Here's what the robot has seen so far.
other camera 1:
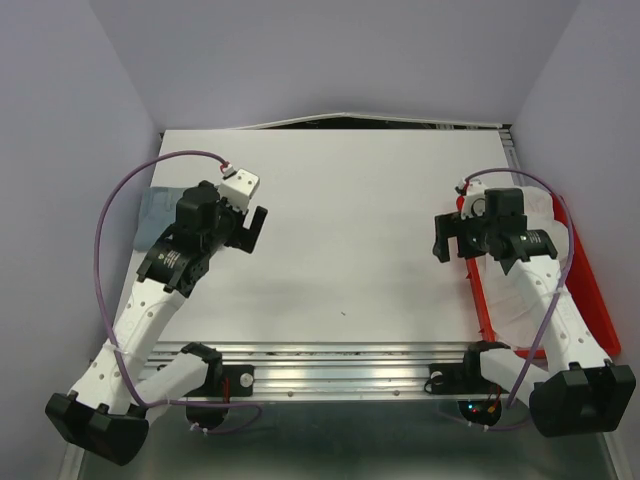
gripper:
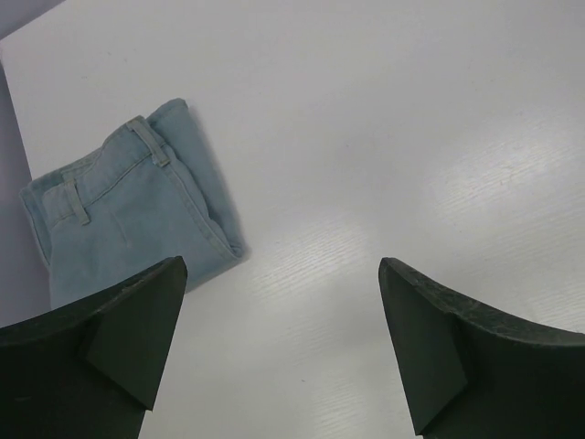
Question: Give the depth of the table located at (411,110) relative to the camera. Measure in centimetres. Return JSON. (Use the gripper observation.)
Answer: {"answer_cm": 37.6}

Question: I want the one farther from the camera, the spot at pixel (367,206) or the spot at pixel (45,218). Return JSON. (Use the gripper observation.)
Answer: {"answer": "spot at pixel (45,218)"}

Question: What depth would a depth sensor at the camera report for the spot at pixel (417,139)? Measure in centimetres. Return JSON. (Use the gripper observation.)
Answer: {"answer_cm": 37.2}

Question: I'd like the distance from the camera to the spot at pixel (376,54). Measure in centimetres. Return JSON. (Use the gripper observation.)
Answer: {"answer_cm": 39.3}

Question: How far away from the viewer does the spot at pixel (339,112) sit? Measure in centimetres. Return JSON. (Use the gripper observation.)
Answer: {"answer_cm": 39.4}

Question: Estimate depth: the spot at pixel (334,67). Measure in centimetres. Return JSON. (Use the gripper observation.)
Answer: {"answer_cm": 40.2}

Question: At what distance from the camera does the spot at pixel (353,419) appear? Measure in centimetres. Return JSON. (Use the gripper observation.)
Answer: {"answer_cm": 35.2}

